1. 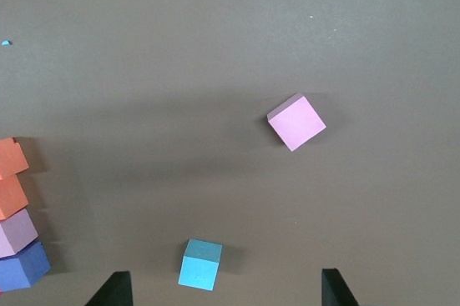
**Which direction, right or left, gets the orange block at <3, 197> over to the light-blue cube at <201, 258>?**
right

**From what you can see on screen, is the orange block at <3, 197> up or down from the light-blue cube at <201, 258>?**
up

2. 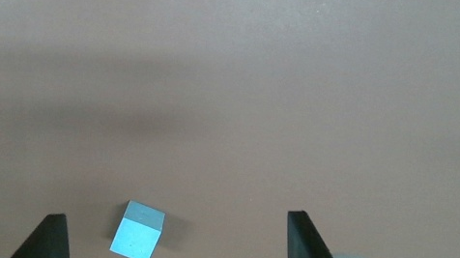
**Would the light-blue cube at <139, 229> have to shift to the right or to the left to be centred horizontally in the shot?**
right

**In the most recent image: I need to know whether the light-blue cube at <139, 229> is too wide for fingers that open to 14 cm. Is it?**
no

